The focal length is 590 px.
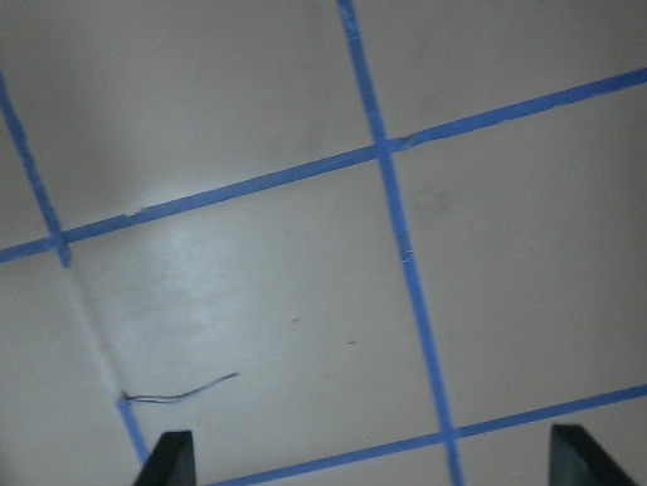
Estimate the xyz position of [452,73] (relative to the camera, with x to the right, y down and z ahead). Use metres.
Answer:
(0.088, -0.115, 0.396)

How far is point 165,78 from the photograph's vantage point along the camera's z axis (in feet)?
1.315

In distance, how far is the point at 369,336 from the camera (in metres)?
0.455

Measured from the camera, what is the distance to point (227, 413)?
477mm

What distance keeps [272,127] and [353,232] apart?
9.5 cm

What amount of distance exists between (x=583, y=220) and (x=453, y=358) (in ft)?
0.464

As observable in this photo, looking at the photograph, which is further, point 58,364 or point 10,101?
point 58,364

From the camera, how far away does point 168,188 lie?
0.423 meters

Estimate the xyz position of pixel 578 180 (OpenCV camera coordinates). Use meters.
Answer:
(0.182, -0.044, 0.416)

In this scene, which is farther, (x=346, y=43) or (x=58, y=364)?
(x=58, y=364)

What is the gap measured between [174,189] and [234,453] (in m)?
0.225

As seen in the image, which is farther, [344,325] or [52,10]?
[344,325]

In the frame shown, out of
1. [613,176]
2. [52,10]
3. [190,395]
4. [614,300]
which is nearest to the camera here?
[52,10]

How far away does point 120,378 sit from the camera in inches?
18.48

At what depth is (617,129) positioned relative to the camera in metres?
0.405

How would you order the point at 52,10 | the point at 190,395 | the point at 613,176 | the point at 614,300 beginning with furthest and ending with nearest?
the point at 190,395
the point at 614,300
the point at 613,176
the point at 52,10

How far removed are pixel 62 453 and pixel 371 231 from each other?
319mm

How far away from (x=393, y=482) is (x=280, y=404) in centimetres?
11.8

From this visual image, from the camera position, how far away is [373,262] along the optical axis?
0.437m

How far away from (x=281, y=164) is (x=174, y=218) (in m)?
0.089

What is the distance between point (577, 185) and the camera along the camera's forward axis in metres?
0.417

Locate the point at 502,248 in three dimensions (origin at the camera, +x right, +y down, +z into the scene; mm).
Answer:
(132, 4, 432)

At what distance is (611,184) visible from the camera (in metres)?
0.416
